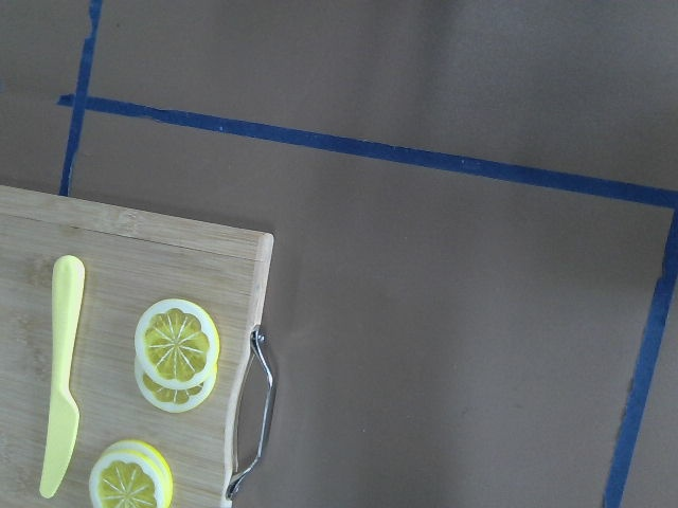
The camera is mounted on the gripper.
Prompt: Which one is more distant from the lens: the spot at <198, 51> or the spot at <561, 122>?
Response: the spot at <198, 51>

